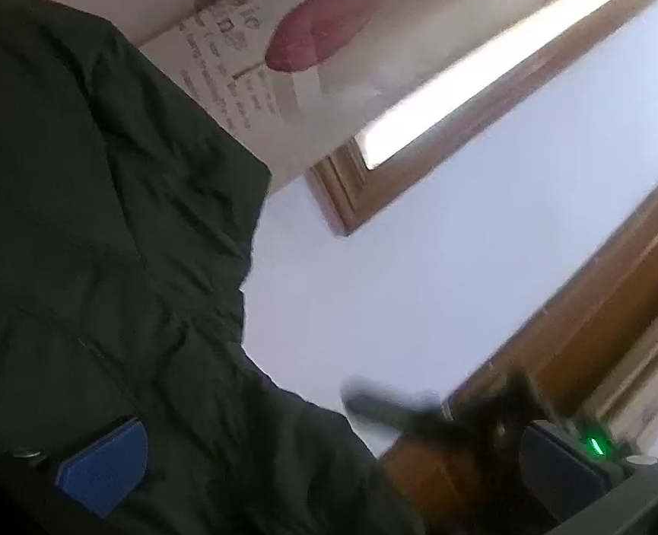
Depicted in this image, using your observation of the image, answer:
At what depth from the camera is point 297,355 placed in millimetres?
807

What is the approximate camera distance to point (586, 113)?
3.099 feet

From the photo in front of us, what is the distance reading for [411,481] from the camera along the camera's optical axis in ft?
3.632

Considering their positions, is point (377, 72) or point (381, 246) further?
point (381, 246)

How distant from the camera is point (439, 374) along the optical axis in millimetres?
1021

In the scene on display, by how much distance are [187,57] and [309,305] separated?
0.393m

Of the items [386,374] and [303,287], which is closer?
[303,287]

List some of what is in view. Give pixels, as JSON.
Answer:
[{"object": "wood-framed window", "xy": [533, 55]}]

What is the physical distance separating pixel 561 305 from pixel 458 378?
0.989 feet

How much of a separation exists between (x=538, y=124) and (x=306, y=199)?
441 millimetres

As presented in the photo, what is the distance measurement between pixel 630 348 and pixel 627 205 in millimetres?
567

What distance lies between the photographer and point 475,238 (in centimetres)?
91.7

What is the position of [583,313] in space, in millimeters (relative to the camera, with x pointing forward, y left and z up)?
(1244, -597, -103)

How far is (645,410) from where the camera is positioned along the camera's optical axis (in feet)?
4.666

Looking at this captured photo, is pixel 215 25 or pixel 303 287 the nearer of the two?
pixel 215 25

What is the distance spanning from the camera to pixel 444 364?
1021 millimetres

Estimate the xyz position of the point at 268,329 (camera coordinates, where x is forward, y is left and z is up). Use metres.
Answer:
(0.759, 0.082, -0.082)

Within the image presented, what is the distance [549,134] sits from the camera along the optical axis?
909 millimetres
